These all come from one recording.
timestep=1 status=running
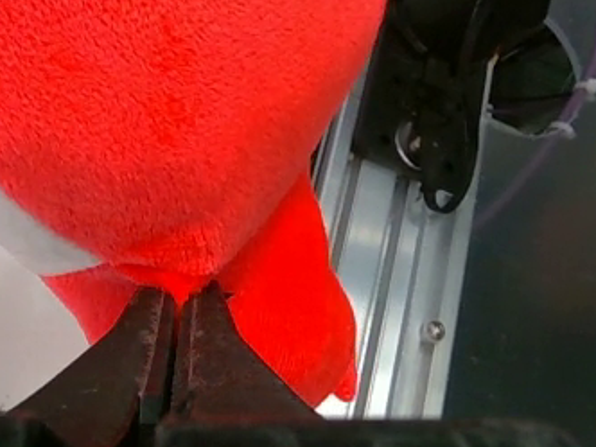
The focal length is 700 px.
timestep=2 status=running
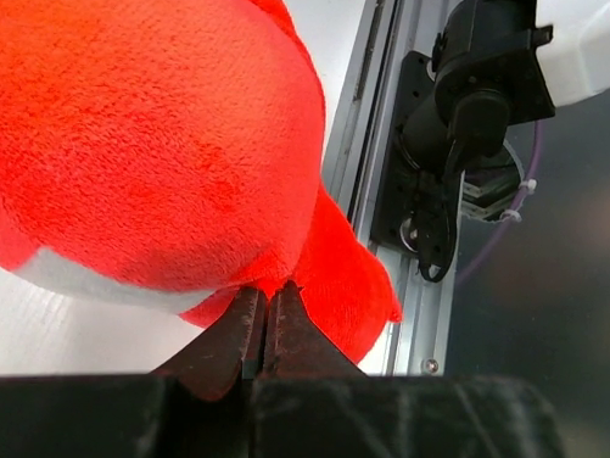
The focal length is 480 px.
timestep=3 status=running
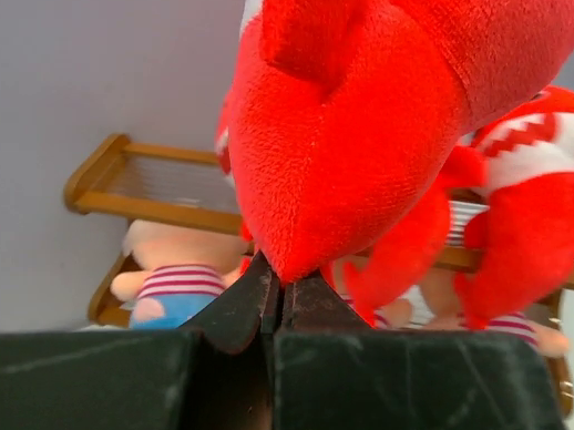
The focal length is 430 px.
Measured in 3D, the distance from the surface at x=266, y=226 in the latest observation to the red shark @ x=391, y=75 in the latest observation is 4.7 cm.
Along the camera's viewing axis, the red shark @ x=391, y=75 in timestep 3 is 10.2 cm out.
